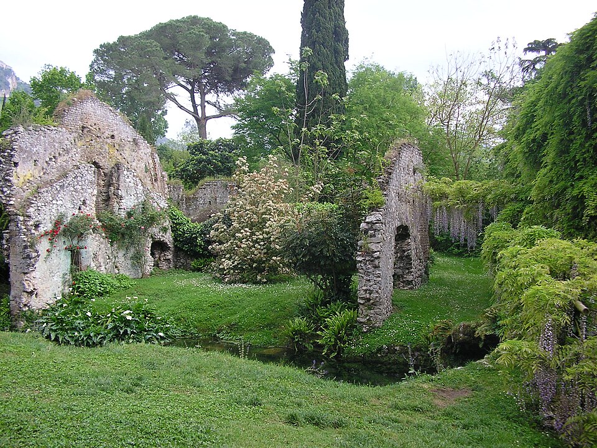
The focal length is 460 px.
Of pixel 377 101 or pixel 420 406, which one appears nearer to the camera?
pixel 420 406

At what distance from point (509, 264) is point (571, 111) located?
3188 millimetres

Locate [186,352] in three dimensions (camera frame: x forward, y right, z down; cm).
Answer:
(888, -214, 246)

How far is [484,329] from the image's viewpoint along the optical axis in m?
8.42

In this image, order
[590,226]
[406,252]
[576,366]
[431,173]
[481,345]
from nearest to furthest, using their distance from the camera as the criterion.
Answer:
[576,366] → [590,226] → [481,345] → [406,252] → [431,173]

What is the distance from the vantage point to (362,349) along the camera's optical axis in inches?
380

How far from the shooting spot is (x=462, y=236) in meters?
18.6

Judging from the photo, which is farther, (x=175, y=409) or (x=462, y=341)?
(x=462, y=341)

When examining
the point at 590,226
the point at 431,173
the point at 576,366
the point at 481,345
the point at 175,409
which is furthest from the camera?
the point at 431,173

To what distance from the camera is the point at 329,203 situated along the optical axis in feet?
56.6

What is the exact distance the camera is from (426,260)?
1456 centimetres

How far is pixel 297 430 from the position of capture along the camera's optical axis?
17.4 ft

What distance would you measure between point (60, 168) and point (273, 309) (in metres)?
7.46

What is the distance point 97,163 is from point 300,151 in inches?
338

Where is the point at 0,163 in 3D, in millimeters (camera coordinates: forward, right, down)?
(11695, -7500, -1513)

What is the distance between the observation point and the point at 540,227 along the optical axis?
7242mm

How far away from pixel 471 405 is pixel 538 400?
836 mm

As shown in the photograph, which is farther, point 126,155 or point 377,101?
point 377,101

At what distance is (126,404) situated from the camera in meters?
5.51

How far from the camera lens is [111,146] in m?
15.9

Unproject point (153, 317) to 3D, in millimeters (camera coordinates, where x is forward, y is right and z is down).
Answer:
(11141, -3472, 2232)

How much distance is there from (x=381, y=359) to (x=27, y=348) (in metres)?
6.52

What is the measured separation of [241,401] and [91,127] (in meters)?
12.1
